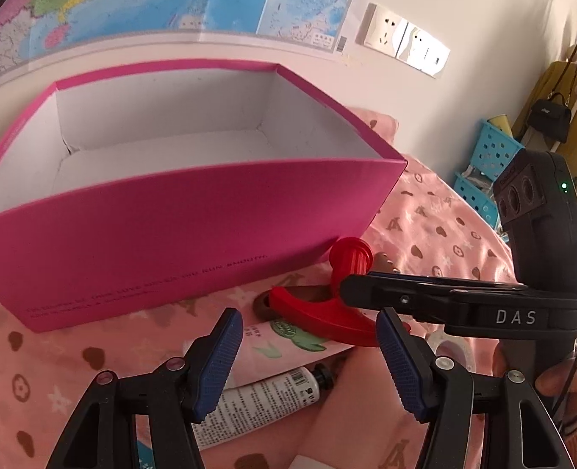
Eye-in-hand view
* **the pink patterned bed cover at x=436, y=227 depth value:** 30.8 cm.
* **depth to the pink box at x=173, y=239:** 12.2 cm.
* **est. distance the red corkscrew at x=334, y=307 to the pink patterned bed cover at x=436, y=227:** 23.8 cm.
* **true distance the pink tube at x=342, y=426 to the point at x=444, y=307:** 9.3 cm.
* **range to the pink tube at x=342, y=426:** 12.1 cm.
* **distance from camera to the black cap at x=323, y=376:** 13.5 cm.
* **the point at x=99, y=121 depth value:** 23.2 cm.
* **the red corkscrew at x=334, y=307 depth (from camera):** 14.9 cm.
